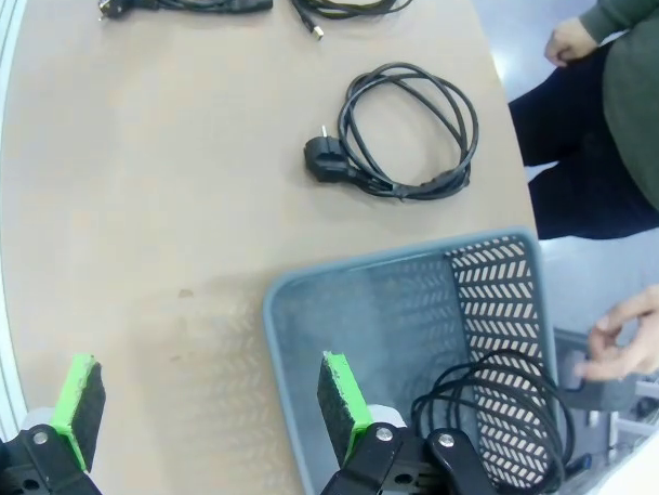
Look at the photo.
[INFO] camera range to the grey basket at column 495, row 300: 34.7 cm
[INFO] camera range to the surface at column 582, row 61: 55.8 cm
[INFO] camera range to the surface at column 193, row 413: 32.4 cm
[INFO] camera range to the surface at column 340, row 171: 35.4 cm
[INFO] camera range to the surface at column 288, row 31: 37.7 cm
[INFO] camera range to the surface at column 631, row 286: 143.1 cm
